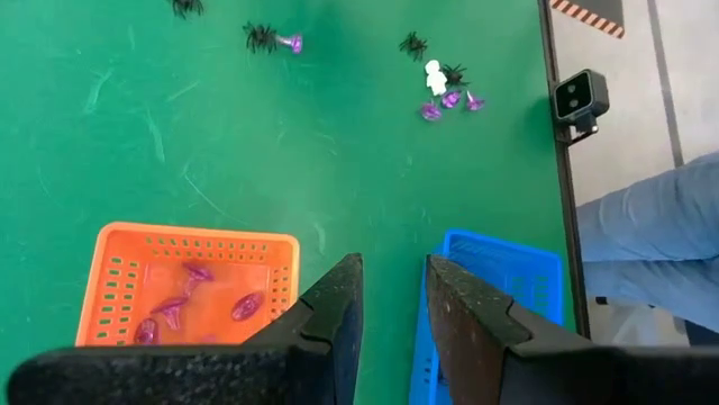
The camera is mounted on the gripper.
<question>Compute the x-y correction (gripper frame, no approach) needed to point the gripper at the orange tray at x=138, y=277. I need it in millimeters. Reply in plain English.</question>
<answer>The sideways and vertical offset from the gripper's axis to the orange tray at x=138, y=277 is 161 mm to the left and 72 mm down.</answer>
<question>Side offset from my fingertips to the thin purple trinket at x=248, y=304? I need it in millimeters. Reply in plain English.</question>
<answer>94 mm to the left.</answer>
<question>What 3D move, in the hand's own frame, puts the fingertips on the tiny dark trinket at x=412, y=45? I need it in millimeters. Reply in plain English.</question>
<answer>It's 41 mm to the right, 83 mm up and 315 mm forward in the gripper's frame.</answer>
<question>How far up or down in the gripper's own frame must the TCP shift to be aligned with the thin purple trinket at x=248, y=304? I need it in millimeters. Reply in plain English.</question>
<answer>The gripper should go 103 mm down.</answer>
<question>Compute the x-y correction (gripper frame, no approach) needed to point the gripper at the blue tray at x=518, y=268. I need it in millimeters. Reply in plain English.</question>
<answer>In the gripper's frame, pointing the fingers straight at the blue tray at x=518, y=268 calls for a shift of 127 mm to the right and 106 mm down.</answer>
